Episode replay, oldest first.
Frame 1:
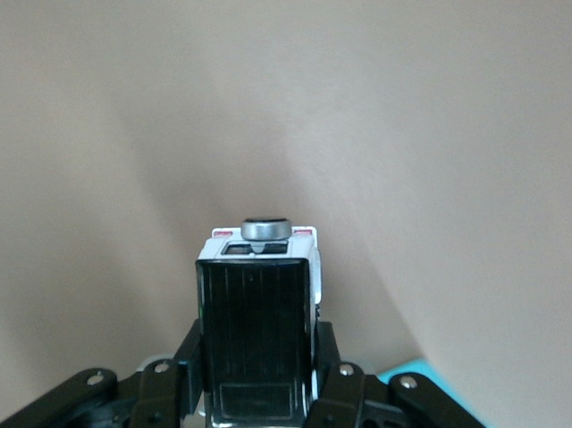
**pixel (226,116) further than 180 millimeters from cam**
yes

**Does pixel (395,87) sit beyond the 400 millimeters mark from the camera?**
no

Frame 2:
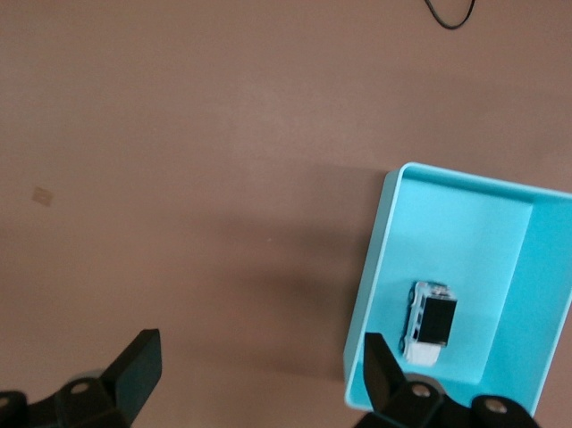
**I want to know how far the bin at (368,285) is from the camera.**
around 444 millimeters

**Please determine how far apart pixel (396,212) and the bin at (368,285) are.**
around 129 millimeters

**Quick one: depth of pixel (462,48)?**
around 479 millimeters

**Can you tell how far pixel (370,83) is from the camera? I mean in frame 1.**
around 277 millimeters

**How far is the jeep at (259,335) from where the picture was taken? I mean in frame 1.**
around 135 millimeters

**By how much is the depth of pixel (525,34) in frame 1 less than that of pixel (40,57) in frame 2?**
226 millimeters

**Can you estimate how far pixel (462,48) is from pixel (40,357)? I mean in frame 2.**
around 801 millimeters

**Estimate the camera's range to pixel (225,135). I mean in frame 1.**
around 284 millimeters

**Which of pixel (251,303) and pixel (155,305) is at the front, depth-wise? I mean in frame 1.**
pixel (251,303)

